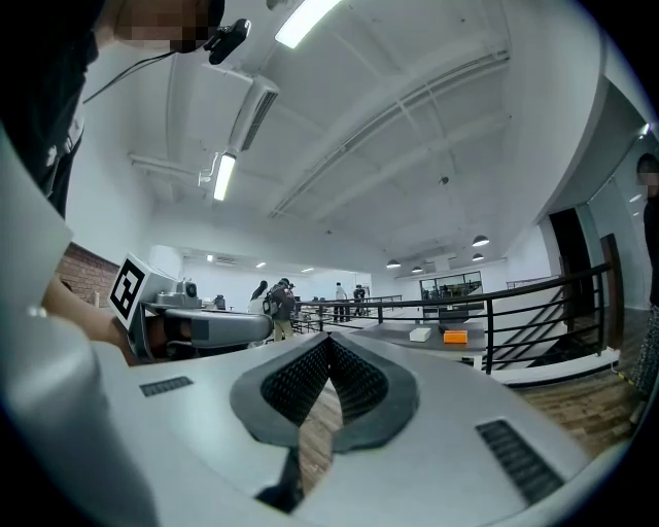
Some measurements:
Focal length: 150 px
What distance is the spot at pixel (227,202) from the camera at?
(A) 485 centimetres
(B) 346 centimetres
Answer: B
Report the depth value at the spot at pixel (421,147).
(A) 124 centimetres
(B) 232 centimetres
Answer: B
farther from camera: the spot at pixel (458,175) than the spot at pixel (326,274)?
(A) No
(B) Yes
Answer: A
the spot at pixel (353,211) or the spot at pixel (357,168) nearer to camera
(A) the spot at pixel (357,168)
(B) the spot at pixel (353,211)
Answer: A
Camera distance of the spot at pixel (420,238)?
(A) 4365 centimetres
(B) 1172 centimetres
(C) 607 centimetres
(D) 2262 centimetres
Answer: C
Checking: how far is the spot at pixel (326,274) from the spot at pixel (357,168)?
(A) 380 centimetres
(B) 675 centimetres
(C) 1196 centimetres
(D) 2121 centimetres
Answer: A
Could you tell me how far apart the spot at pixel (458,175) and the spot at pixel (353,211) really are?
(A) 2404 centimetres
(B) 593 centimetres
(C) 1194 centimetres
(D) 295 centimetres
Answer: D
